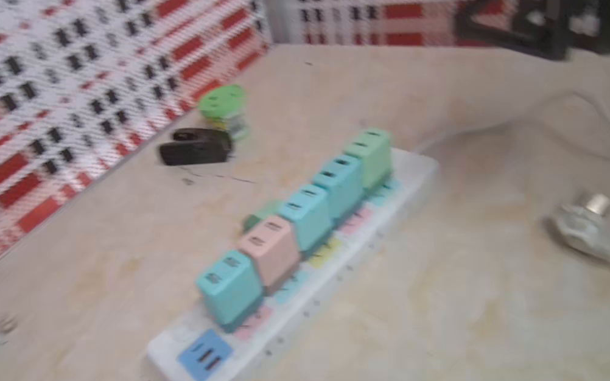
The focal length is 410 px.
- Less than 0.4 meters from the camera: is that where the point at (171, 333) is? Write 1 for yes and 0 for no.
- 1
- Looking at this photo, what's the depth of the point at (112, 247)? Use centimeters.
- 45.8 centimeters.
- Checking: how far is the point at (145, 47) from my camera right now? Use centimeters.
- 67.8 centimeters.
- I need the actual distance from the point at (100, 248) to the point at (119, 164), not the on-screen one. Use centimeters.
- 25.5 centimeters.
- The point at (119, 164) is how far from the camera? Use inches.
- 26.7 inches.
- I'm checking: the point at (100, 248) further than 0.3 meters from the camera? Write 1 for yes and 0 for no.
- 1
